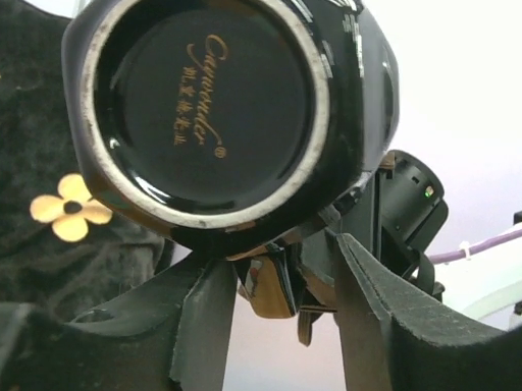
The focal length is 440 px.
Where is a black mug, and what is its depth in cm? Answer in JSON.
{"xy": [230, 66], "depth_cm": 9.0}
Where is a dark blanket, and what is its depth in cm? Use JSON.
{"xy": [30, 244], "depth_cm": 59.0}
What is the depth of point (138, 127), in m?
0.097
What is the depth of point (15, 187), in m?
0.590
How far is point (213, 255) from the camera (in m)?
0.109
